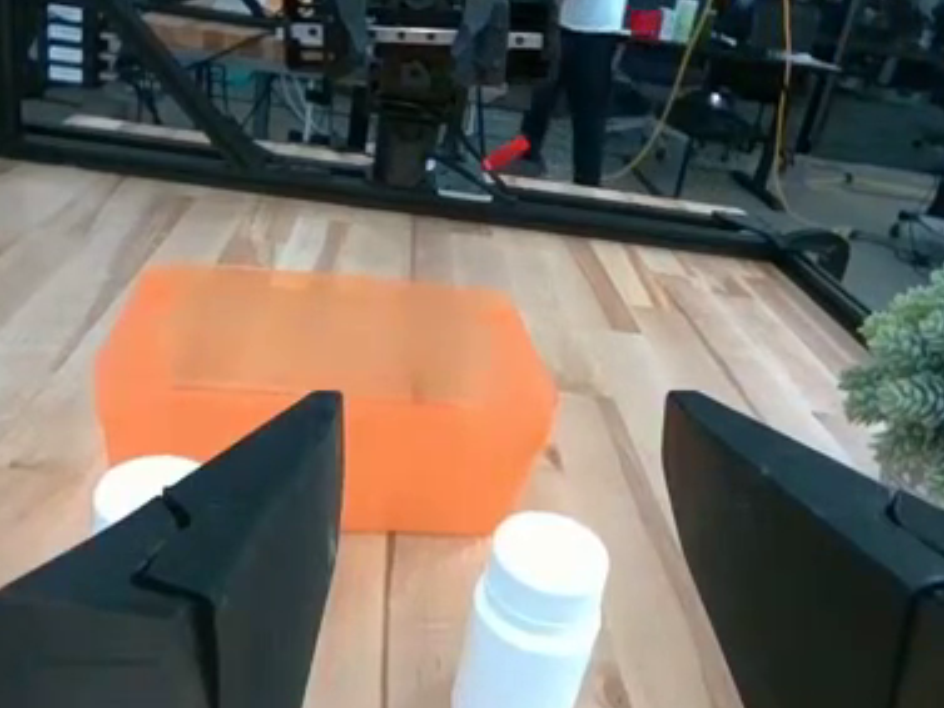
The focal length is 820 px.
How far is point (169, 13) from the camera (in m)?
1.757
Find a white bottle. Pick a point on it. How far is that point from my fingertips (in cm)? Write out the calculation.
Where the fingertips would meet: at (524, 437), depth ≈ 10.9 cm
White bottle: at (537, 596), depth ≈ 23.1 cm
Ahead = object depth − fingertip depth = 23.1 − 10.9 = 12.2 cm
Right of the fingertips ≈ 1.6 cm
Down from the fingertips ≈ 6.6 cm
Distance = √(ahead² + right² + down²) = √(12.2² + 1.6² + 6.6²) = 14.0 cm
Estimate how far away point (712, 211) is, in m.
0.849
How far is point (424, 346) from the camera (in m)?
0.434
